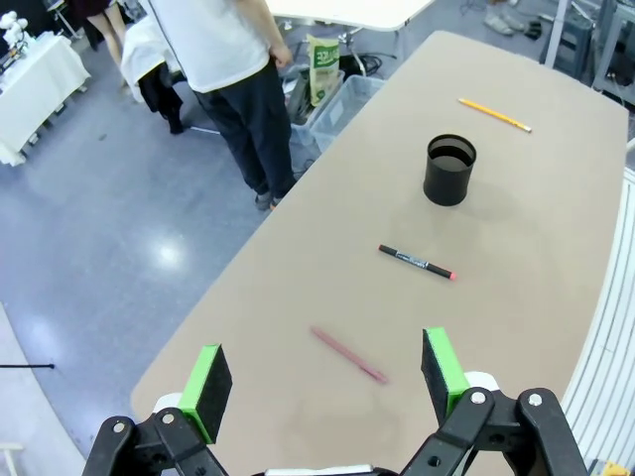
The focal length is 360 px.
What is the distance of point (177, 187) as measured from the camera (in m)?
2.041

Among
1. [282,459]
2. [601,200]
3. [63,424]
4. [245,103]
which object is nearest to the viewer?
[282,459]

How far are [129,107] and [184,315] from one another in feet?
6.757

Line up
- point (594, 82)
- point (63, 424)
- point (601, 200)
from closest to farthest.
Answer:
1. point (601, 200)
2. point (63, 424)
3. point (594, 82)

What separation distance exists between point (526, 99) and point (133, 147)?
2.496 meters

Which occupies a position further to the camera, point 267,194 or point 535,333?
point 267,194

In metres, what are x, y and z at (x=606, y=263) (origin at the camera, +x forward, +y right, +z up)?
(0.503, 0.522, -0.036)

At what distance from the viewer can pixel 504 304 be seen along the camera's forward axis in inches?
20.27

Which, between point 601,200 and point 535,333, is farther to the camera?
point 601,200

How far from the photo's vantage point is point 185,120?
2311mm

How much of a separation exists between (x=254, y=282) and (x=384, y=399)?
0.289 metres

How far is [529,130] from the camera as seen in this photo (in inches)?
25.97

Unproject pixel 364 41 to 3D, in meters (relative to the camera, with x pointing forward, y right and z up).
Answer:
(2.404, 0.349, 1.522)

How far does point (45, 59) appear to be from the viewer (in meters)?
2.470

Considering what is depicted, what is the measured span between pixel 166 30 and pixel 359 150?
759 mm

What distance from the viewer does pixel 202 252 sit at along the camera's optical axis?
5.859 ft

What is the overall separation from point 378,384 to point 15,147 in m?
3.989

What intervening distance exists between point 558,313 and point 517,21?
313.2 cm

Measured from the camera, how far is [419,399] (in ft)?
1.563

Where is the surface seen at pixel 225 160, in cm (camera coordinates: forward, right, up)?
(206.8, -55.3, 49.8)

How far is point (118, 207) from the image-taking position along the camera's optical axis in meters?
2.074

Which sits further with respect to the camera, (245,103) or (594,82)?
(594,82)

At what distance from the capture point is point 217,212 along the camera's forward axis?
6.201 feet
